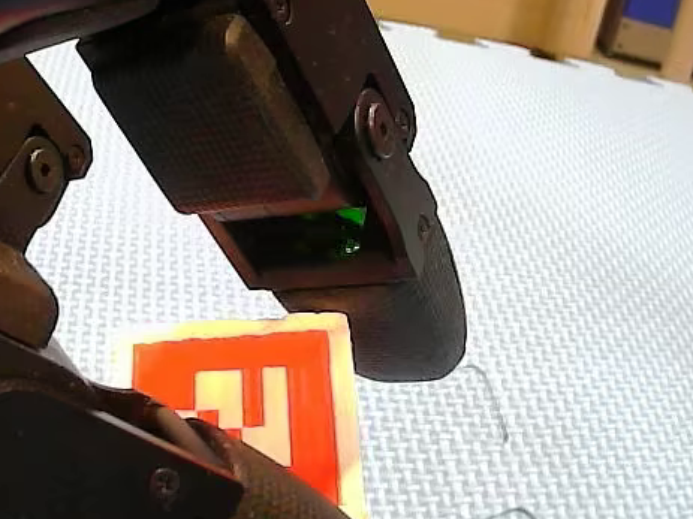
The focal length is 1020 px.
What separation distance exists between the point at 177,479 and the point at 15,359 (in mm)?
18

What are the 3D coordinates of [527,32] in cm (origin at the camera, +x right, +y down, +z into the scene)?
(47.8, -60.2, 258.8)

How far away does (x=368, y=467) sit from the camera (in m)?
0.241

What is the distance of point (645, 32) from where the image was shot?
2.602 meters

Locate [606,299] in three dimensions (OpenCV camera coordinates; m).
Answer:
(0.088, 0.013, 0.336)

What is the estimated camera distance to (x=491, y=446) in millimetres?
258

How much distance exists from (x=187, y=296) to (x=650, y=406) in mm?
139

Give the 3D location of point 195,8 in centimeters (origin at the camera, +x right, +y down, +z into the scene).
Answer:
(-1.6, -2.8, 10.8)

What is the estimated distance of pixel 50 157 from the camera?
0.420ft

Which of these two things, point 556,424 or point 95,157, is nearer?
point 556,424

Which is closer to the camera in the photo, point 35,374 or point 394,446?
point 35,374

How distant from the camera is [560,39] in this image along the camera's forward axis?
256.9 centimetres

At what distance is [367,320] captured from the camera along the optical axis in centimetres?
14.7

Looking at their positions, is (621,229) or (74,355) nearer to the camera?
(74,355)

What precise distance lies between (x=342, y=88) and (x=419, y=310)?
0.037m

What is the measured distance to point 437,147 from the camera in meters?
0.414

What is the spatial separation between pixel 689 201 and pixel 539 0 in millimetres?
2240

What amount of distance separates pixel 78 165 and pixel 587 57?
8.583 ft

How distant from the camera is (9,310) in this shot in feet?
0.270

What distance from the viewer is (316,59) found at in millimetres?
115

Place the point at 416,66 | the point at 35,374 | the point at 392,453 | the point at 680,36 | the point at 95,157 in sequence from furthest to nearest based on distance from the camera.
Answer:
the point at 680,36
the point at 416,66
the point at 95,157
the point at 392,453
the point at 35,374

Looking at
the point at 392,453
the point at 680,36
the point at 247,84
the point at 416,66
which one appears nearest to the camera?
the point at 247,84
